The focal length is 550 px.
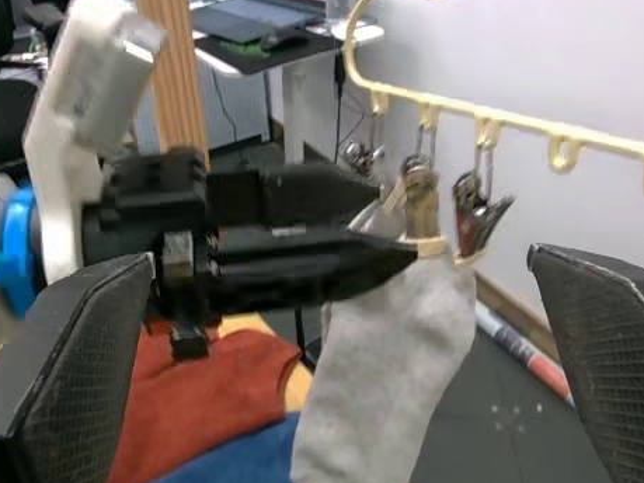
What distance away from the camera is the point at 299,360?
0.468 meters

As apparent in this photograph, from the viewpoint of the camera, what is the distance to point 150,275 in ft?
0.350

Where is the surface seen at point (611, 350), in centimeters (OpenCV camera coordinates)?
(4.3, 1.6, 8.4)

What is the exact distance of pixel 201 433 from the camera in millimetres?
399

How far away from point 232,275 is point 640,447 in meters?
0.133

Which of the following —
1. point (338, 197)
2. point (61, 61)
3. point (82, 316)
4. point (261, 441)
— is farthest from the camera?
point (261, 441)

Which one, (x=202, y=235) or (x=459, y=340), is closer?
(x=202, y=235)

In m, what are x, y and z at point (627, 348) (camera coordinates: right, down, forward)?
(0.043, 0.015, 0.080)

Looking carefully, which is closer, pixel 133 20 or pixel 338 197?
pixel 133 20

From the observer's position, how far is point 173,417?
1.337ft

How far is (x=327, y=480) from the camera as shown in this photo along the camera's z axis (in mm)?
348

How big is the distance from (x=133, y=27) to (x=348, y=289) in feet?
0.380

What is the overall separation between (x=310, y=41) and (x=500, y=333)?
0.771 m

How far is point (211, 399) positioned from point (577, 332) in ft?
1.206

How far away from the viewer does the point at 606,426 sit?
0.085 m

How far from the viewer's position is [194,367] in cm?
44.5

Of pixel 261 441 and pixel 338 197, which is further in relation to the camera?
pixel 261 441

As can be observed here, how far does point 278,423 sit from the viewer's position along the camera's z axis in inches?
16.21

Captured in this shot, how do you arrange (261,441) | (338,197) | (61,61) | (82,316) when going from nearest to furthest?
(82,316), (61,61), (338,197), (261,441)

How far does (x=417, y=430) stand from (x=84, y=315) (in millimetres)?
274

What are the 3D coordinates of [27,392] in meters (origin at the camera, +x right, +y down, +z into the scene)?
(-0.034, 0.017, 0.062)

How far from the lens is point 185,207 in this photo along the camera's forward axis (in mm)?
185

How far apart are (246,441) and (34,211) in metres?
0.267
